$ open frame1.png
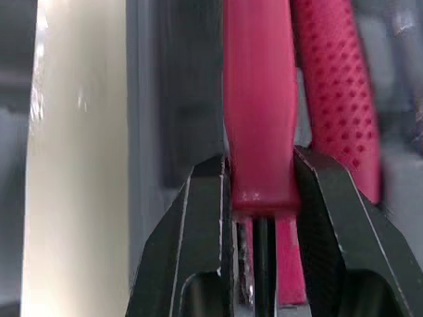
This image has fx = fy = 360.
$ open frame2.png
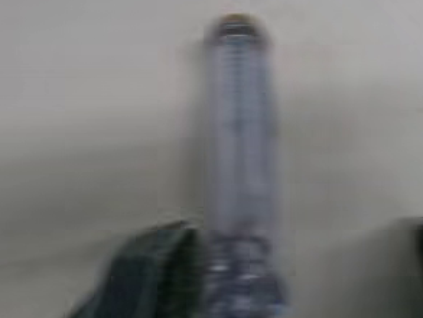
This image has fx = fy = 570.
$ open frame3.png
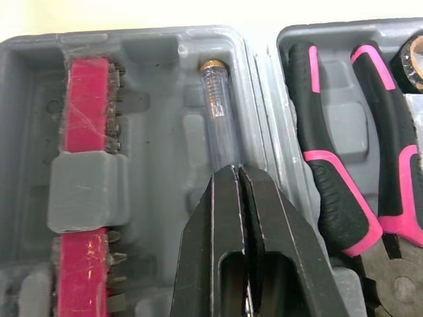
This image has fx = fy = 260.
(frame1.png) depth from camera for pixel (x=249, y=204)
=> around 0.083m
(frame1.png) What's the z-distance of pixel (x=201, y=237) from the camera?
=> around 0.063m
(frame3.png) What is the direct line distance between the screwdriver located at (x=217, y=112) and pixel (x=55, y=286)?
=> around 0.092m
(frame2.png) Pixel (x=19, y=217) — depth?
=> around 0.108m
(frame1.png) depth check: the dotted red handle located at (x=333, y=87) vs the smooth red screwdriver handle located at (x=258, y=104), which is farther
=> the dotted red handle
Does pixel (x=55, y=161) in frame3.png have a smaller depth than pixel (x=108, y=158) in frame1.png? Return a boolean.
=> true
